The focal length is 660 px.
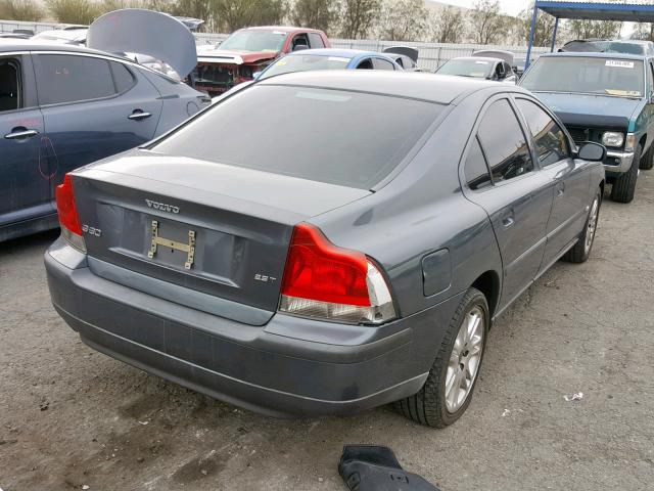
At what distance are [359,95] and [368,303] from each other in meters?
1.40

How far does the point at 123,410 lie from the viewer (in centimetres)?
315

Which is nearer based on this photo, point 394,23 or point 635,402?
point 635,402

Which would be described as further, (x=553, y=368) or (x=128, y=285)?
(x=553, y=368)

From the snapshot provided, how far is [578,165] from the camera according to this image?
15.8ft

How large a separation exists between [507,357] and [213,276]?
2.14 m

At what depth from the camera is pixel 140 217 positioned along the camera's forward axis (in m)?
2.72

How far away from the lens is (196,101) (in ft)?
21.2

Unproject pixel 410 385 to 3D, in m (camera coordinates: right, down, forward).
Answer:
(0.34, 0.57, 2.73)

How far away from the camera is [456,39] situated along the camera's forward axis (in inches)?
1727

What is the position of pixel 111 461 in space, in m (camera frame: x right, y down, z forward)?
(-0.90, 0.91, 2.78)

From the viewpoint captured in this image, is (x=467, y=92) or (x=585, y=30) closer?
(x=467, y=92)

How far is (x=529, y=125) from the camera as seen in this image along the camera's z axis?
4.10m

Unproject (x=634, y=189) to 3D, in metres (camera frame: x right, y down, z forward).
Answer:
(3.76, -0.68, 8.10)

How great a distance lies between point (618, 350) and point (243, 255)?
2.77 m

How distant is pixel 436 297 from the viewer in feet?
8.87

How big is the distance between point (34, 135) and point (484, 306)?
11.7 ft

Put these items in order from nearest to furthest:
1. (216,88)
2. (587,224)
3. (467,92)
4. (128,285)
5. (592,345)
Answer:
(128,285) → (467,92) → (592,345) → (587,224) → (216,88)

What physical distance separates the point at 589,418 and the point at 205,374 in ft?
6.46

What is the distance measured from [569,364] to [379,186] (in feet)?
6.31

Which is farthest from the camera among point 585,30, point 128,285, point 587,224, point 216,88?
point 585,30

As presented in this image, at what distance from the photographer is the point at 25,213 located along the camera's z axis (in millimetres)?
4977

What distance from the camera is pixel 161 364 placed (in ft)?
8.86
